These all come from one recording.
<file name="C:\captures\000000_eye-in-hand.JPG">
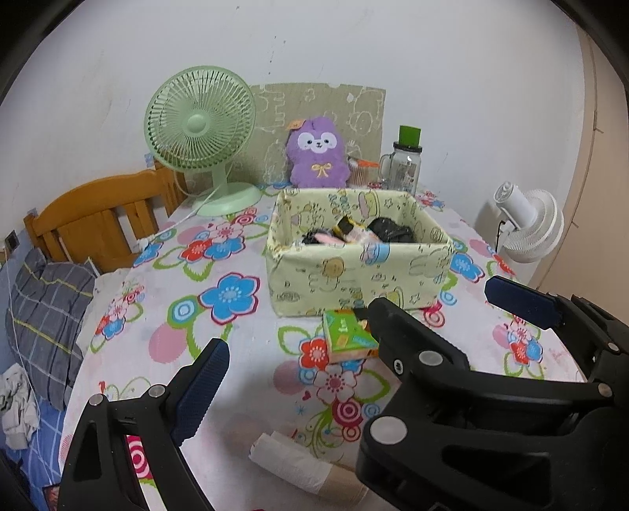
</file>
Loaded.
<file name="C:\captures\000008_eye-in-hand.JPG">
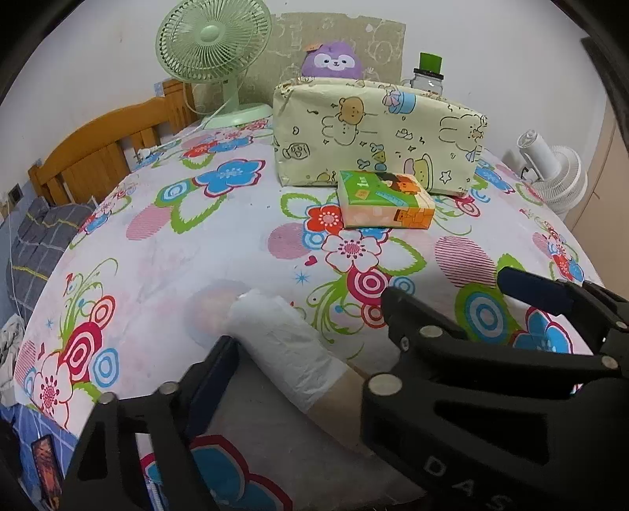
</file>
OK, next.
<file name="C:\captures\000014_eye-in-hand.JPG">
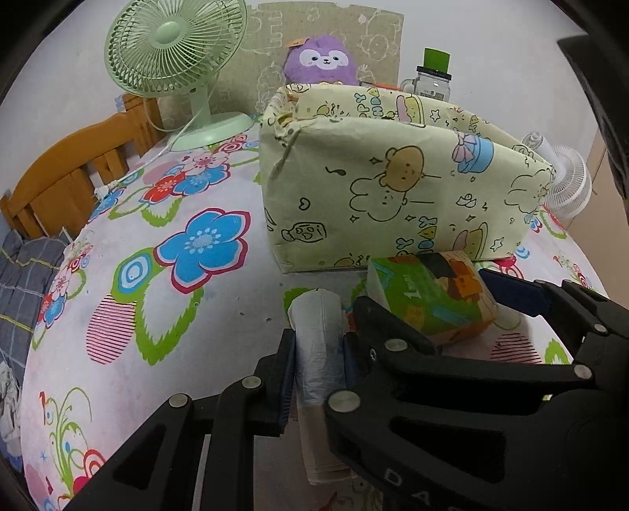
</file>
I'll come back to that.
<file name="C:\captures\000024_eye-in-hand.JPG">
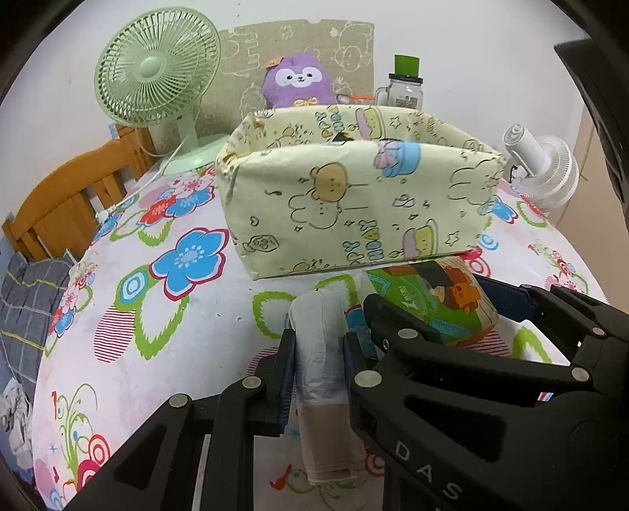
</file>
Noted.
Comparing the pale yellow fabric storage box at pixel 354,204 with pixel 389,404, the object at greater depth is the pale yellow fabric storage box at pixel 354,204.
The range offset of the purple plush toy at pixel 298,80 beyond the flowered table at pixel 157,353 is 8 inches.
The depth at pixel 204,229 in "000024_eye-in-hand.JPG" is 9 inches.
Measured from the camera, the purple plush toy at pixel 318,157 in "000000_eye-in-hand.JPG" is 20 inches away.
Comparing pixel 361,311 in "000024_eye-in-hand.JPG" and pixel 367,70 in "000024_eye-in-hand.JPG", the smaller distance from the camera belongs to pixel 361,311 in "000024_eye-in-hand.JPG".
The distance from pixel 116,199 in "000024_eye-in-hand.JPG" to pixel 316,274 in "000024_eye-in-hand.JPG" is 27 inches.
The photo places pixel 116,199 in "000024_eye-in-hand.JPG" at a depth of 19 inches.
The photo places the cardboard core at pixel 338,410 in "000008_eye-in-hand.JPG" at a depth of 3 inches.
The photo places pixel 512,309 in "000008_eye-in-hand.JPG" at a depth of 5 inches.
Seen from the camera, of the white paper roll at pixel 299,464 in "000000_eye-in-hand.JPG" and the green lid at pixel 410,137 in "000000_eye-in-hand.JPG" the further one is the green lid.
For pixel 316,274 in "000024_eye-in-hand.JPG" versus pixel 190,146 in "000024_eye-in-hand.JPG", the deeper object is pixel 190,146 in "000024_eye-in-hand.JPG".
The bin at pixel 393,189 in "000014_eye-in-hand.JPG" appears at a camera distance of 4 inches.
